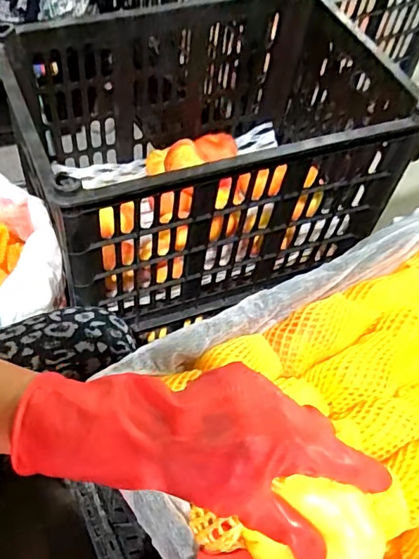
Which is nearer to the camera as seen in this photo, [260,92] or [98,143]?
[98,143]

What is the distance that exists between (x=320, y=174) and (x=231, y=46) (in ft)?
1.207

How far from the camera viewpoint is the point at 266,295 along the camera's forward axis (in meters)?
0.533

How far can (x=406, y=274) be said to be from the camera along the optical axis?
0.597 m

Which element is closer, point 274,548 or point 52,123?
point 274,548

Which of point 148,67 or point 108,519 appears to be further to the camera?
point 148,67

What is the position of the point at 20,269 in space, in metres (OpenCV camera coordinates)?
(-0.249, -0.009, 0.624)

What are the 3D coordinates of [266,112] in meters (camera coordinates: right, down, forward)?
(0.100, -0.297, 1.025)

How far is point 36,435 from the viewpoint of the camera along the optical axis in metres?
0.240

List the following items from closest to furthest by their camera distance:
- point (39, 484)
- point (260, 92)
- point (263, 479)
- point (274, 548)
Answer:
point (263, 479)
point (274, 548)
point (39, 484)
point (260, 92)

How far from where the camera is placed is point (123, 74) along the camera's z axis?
0.837 m

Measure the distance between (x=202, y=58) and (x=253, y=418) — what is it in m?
0.778

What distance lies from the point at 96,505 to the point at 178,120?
0.692 m

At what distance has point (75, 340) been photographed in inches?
18.72

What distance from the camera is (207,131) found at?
1.004m

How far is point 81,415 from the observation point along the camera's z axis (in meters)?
0.243

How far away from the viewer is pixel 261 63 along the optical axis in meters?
1.012

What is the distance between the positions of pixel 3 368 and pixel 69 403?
0.066m

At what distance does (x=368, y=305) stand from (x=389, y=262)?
0.059 m

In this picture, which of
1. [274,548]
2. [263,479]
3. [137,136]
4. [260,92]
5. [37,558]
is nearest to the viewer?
[263,479]

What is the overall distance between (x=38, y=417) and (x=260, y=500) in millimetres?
130

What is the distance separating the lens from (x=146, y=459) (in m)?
0.234

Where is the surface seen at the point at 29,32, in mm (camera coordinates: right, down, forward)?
(-251, -323, 726)
